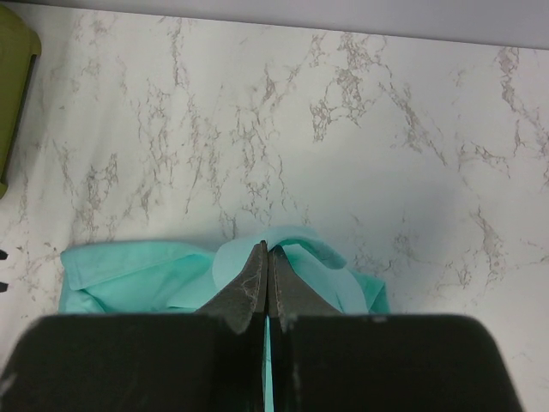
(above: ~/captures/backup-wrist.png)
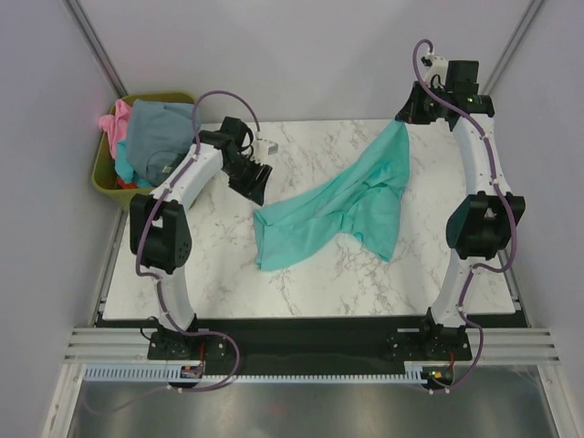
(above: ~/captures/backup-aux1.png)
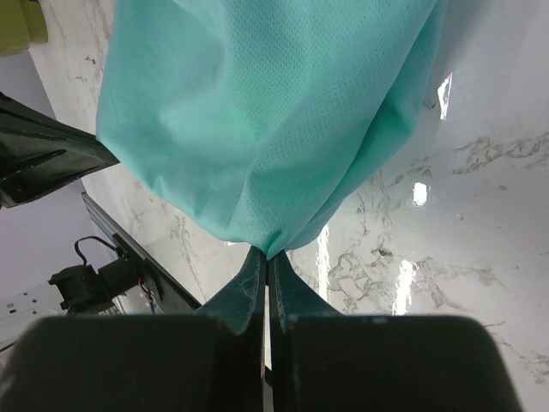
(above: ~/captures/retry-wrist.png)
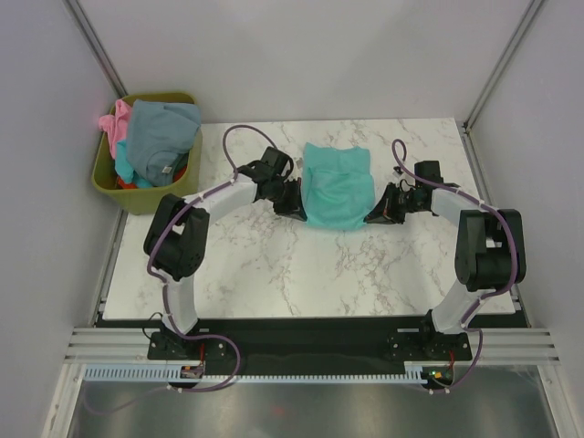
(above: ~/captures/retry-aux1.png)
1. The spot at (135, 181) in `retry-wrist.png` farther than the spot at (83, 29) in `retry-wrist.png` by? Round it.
Approximately 8 centimetres.
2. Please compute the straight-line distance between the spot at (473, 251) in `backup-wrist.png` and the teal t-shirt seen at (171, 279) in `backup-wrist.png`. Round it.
Approximately 36 centimetres.
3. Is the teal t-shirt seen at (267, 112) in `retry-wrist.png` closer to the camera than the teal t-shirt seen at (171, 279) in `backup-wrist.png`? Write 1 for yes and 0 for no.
1
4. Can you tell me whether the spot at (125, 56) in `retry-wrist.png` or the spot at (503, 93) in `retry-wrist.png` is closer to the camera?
The spot at (503, 93) in `retry-wrist.png`.
